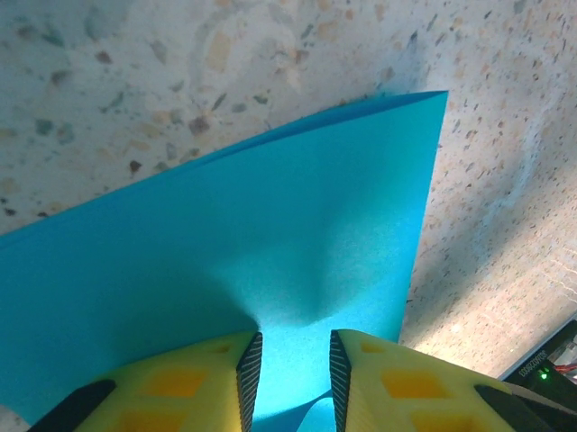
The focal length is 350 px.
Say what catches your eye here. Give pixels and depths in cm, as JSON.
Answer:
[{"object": "paper", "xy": [270, 252], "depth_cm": 7.5}]

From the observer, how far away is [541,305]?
275 mm

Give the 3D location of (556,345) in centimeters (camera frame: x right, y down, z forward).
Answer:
(30.9, 15.0, 40.0)

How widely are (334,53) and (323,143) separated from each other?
1.6 centimetres

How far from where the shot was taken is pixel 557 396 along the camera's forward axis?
36.6cm

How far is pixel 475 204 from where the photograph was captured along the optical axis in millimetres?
123

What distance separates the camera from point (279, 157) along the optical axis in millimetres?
65

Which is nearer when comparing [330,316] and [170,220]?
[170,220]

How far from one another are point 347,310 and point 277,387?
0.105 ft

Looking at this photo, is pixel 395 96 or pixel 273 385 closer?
pixel 395 96

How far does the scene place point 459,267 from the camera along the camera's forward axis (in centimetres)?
14.5

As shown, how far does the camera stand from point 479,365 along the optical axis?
0.863 ft

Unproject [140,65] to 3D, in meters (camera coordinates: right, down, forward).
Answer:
(-0.020, -0.021, 0.048)

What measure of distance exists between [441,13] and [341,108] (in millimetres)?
30

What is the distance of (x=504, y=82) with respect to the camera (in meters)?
0.096

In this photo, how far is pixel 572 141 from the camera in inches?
5.64

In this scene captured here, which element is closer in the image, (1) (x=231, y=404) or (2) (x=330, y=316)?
(1) (x=231, y=404)

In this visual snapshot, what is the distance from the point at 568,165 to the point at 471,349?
13.0 centimetres
